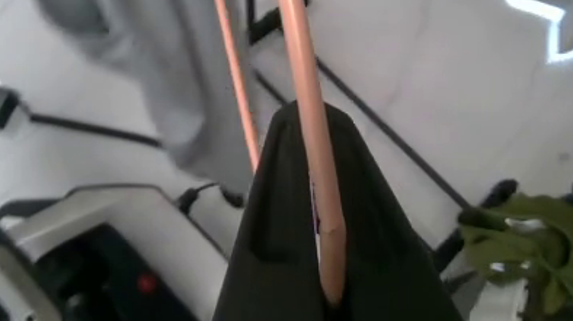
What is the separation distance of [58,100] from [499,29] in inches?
46.44

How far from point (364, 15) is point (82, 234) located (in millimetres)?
908

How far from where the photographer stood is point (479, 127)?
1191 millimetres

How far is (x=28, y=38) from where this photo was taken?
117.8 cm

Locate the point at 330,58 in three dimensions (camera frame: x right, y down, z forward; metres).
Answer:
(0.116, -0.271, 1.231)

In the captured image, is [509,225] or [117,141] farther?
[117,141]

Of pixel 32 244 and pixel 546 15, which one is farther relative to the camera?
pixel 546 15

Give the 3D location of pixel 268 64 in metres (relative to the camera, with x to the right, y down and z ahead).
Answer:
(-0.049, -0.254, 1.222)

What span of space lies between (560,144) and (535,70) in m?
0.209

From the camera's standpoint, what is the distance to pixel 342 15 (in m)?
1.273

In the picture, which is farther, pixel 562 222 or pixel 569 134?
pixel 569 134

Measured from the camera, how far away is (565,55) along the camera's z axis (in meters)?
1.255

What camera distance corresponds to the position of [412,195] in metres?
1.129

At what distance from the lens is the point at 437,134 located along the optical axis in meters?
1.180

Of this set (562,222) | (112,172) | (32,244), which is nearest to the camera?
(562,222)

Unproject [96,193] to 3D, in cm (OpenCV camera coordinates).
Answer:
(-34.1, 6.0, 83.0)

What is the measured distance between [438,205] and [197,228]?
593mm

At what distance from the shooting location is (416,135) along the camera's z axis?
1177 millimetres

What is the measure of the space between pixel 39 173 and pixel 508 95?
3.862 feet

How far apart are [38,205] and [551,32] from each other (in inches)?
52.15

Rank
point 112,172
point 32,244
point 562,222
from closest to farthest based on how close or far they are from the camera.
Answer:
point 562,222 → point 32,244 → point 112,172

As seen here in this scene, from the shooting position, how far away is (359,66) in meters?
1.229

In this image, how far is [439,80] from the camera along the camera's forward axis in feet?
4.021
